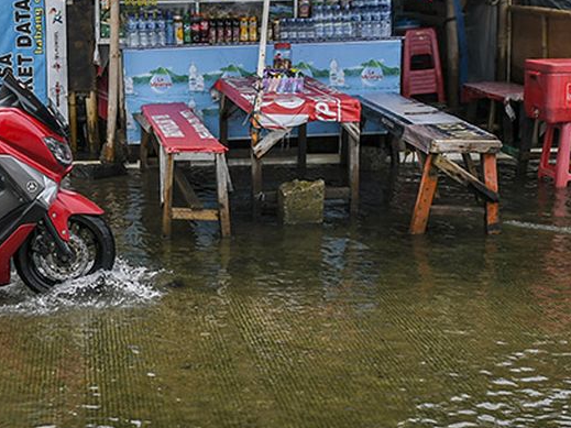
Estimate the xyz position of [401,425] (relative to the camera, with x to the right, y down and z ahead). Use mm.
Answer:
(445, 828, 4059)

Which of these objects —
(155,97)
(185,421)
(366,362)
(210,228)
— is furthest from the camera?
(155,97)

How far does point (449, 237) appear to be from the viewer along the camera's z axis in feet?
23.7

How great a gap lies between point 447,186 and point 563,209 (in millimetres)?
1133

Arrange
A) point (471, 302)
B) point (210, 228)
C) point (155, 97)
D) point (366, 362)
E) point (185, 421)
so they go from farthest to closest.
point (155, 97) → point (210, 228) → point (471, 302) → point (366, 362) → point (185, 421)

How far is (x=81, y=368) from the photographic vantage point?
14.9 feet

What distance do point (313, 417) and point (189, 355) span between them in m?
0.87

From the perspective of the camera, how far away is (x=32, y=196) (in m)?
5.33

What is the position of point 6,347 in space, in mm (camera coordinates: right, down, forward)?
(-1359, 652, 4799)

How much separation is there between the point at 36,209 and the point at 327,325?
5.46 ft

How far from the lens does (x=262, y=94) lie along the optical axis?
7.60 metres

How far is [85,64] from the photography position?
9.92 m

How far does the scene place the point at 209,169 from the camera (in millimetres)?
9660

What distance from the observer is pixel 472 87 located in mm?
10537

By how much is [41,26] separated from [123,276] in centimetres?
459

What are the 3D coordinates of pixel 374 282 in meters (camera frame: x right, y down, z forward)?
(0.52, 0.40, 6.08)

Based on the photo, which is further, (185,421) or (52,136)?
(52,136)

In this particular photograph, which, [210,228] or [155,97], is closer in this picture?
[210,228]

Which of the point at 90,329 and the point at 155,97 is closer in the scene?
the point at 90,329

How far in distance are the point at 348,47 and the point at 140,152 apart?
2163 millimetres

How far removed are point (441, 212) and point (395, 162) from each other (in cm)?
174

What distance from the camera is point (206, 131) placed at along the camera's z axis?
745 cm

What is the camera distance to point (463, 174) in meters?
7.12
